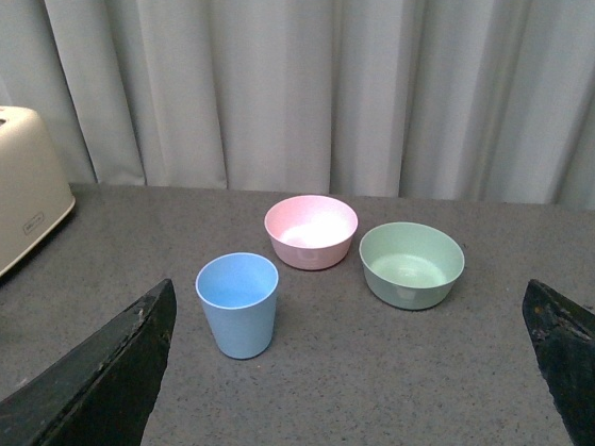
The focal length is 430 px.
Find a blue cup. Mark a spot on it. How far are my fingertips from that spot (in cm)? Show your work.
Where the fingertips would meet: pixel (339, 290), depth ≈ 10.0 cm
Blue cup: pixel (235, 283), depth ≈ 43.1 cm
Ahead = object depth - fingertip depth = 43.1 - 10.0 = 33.1 cm
Right of the fingertips ≈ -7.9 cm
Down from the fingertips ≈ 6.7 cm
Distance = √(ahead² + right² + down²) = √(33.1² + (-7.9)² + 6.7²) = 34.7 cm
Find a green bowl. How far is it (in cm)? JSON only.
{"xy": [413, 264], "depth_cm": 53.4}
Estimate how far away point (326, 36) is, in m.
0.582
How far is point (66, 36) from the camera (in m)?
0.567
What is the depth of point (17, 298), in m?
0.493
